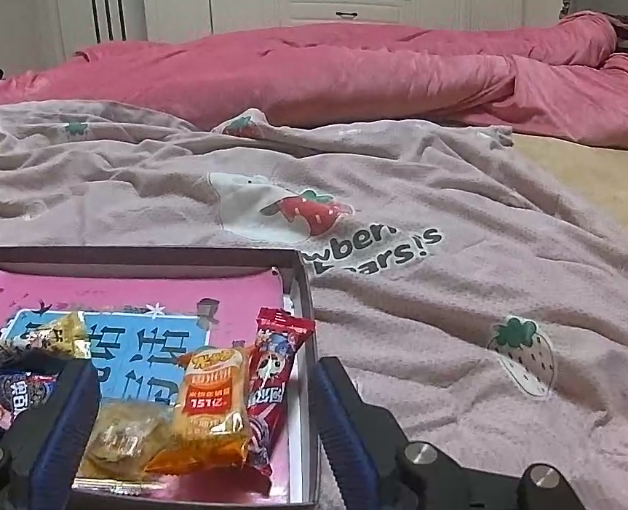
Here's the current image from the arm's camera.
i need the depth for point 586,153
Looks like 78.9 cm.

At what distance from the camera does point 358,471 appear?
Looks like 8.1 cm.

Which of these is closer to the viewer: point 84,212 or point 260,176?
Point 84,212 is in front.

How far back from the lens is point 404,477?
7.6 cm, roughly.

